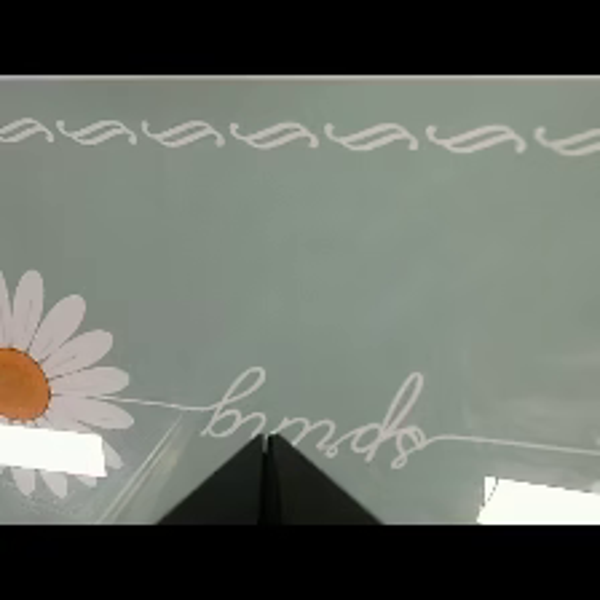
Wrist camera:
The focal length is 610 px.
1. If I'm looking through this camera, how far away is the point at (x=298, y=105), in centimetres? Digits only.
23.0
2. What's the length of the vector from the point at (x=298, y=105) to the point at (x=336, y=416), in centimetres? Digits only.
12.9
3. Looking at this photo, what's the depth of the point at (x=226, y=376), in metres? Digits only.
0.274
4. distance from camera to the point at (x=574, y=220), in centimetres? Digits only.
22.1
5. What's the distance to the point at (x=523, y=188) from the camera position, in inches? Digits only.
8.7
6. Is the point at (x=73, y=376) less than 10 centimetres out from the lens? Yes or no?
no
